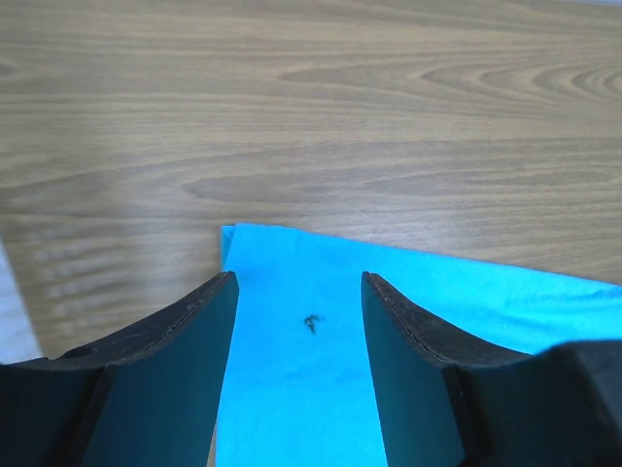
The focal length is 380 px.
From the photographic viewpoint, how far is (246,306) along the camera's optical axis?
0.230 m

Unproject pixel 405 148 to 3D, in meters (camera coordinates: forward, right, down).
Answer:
(0.257, 0.062, -0.061)

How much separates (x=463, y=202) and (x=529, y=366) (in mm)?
242

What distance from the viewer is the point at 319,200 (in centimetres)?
24.3

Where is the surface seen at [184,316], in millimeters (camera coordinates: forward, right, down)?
(98, -33, 20)

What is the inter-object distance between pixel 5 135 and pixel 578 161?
380 mm

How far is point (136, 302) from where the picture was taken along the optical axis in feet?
0.717

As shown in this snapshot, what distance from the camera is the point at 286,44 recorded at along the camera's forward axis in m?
0.240

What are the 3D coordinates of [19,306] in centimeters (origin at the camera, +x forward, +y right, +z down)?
(20.5, -16.0, 3.7)

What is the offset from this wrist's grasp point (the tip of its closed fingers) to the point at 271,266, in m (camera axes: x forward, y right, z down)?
(0.084, -0.020, 0.000)

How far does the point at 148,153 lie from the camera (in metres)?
0.221

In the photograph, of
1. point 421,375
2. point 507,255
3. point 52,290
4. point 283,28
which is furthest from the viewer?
point 507,255

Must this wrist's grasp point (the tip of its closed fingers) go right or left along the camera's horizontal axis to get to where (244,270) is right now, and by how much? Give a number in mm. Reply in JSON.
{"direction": "left", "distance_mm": 36}

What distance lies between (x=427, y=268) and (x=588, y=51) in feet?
0.710

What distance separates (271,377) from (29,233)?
0.160 meters

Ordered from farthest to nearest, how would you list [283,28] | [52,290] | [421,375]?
[283,28], [52,290], [421,375]

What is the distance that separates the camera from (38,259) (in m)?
0.208

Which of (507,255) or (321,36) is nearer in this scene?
(321,36)

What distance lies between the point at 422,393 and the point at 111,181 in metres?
0.209

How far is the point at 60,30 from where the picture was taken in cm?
21.2

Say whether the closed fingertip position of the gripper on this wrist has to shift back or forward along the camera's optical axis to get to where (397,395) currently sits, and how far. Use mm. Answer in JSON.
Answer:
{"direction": "back", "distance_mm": 58}

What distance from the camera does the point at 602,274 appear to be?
0.290 metres

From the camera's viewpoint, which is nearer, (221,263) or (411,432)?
(411,432)

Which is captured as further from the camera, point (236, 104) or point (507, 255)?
point (507, 255)

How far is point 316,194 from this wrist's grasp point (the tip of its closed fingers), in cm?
10.4

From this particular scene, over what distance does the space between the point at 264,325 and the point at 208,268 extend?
4.9cm

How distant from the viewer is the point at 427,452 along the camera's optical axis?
0.073m
